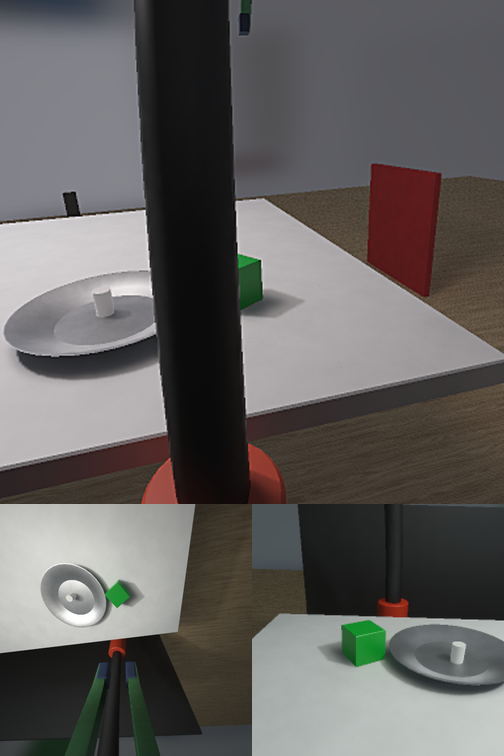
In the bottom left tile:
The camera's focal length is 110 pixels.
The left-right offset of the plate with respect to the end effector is 16 centimetres left.
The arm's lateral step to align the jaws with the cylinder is 18 centimetres left.
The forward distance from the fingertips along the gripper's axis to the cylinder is 30 centimetres.
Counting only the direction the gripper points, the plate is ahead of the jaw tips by 33 centimetres.
